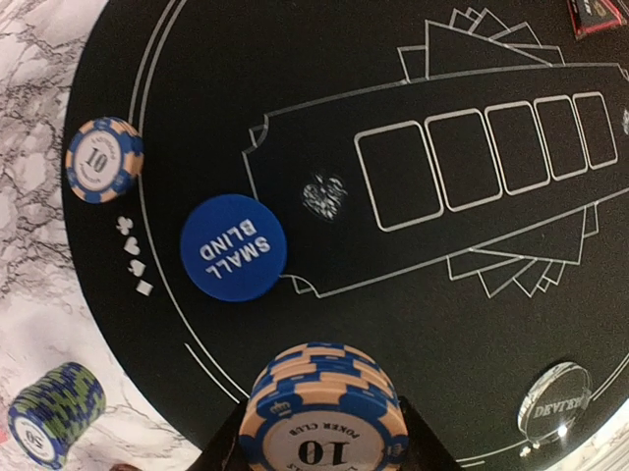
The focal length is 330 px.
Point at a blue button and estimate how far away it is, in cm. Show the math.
Location: (232, 247)
Edge pixels: (233, 194), (233, 301)
Apparent size = 301 − 194 = 107 px
Actual size ≈ 4.8 cm
Distance from the camera = focal length × actual size / apparent size = 330 × 4.8 / 107 = 14.8 cm
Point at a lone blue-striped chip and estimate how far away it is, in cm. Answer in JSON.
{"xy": [103, 159], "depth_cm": 12.7}
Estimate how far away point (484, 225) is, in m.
0.152
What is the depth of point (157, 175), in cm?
14.2
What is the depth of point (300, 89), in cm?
14.1
